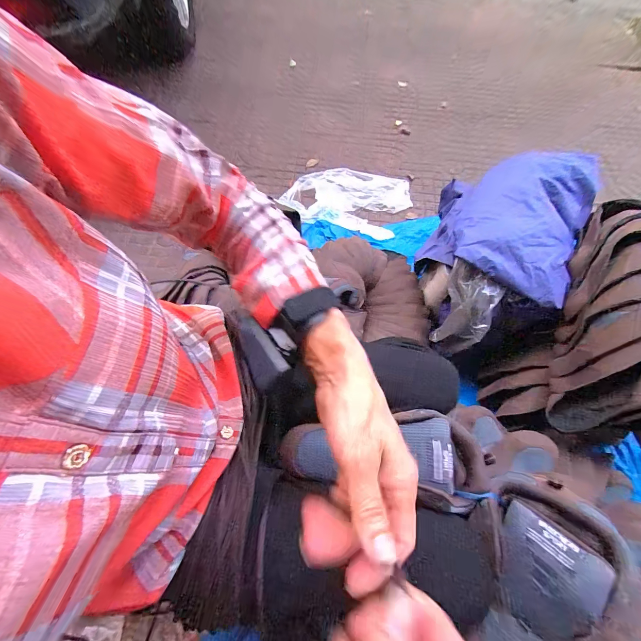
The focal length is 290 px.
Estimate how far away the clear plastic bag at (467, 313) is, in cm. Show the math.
Opposite edges: (482, 272), (445, 356)
Physical span ≈ 20.3 cm
Apparent span = √((482 - 445)² + (356 - 272)²) = 92 px
Distance from the camera = focal length · physical span / apparent span = 290 · 20.3 / 92 = 64.0 cm
